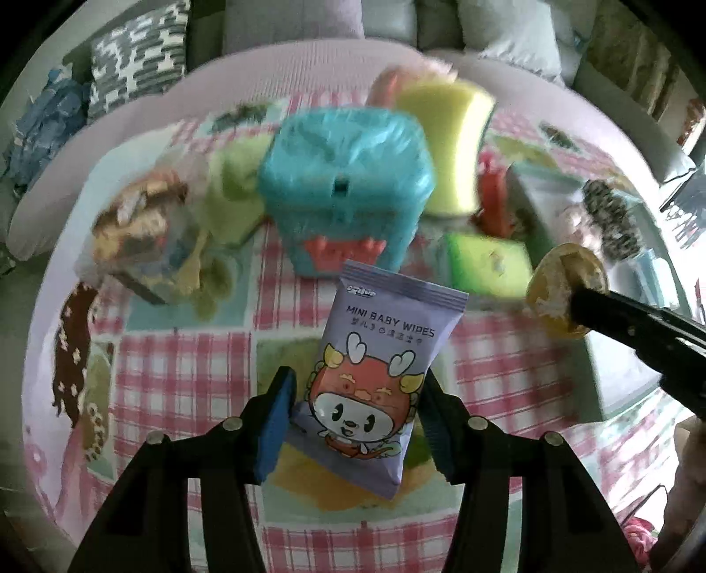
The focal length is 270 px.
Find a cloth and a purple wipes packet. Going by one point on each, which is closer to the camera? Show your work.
Cloth: at (172, 374), depth ≈ 14.8 cm
Purple wipes packet: at (388, 325), depth ≈ 11.5 cm
Depths: 11.5 < 14.8
Closer: purple wipes packet
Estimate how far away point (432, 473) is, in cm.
12.7
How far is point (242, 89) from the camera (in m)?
0.333
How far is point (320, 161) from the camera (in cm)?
10.3
